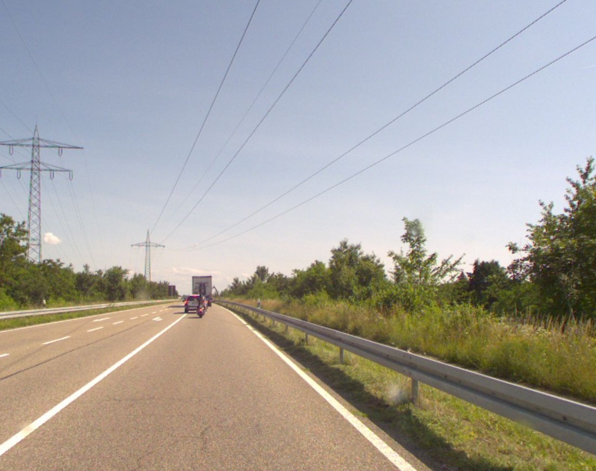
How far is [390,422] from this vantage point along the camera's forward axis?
20.3ft

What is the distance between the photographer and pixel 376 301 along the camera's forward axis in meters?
27.7

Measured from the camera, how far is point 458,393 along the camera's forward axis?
568 centimetres

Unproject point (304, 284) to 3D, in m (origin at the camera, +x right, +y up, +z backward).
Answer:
(0.13, -4.42, -48.15)

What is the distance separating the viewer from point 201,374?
964 cm

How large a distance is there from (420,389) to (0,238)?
146ft

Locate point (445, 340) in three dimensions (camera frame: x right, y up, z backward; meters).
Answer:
(3.61, -2.73, -14.38)

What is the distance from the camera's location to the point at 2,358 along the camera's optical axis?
11748 mm

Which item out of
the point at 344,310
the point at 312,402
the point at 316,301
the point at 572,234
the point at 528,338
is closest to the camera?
the point at 312,402

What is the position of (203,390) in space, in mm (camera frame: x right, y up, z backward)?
(-1501, -2365, -7908)

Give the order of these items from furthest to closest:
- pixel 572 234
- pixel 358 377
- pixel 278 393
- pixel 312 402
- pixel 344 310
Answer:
pixel 344 310 > pixel 572 234 > pixel 358 377 > pixel 278 393 > pixel 312 402

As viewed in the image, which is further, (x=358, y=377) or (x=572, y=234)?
(x=572, y=234)

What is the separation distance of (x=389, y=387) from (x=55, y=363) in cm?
723

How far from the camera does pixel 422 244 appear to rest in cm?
2568

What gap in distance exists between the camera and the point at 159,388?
813 cm

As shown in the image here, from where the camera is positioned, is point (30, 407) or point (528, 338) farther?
point (528, 338)

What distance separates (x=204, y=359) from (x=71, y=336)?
29.5ft

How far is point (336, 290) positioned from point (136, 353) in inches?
1152

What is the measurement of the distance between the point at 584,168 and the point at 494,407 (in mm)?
24381

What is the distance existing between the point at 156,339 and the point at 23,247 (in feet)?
108

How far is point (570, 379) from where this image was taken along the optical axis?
9592 millimetres

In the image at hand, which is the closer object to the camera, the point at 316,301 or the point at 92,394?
the point at 92,394

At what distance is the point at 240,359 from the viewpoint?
39.0ft
